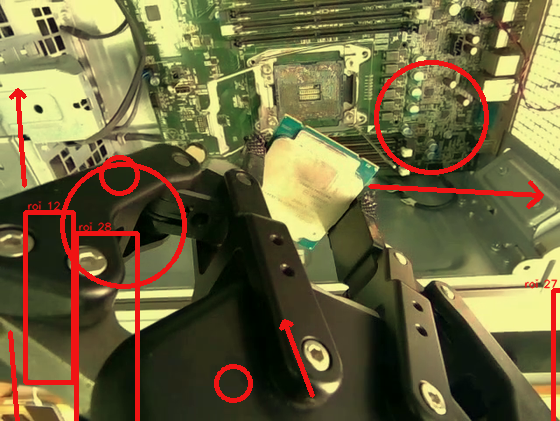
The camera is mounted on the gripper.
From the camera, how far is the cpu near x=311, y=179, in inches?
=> 5.6 in.
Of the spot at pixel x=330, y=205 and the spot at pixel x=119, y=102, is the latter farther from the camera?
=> Yes.
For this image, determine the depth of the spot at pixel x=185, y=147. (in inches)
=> 13.1 in.
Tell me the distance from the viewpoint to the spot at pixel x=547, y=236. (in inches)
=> 8.6 in.
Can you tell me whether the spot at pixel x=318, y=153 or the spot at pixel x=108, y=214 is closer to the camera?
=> The spot at pixel x=108, y=214.
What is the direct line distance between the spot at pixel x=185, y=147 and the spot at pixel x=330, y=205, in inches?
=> 8.8 in.
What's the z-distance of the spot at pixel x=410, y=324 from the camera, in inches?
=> 3.3 in.
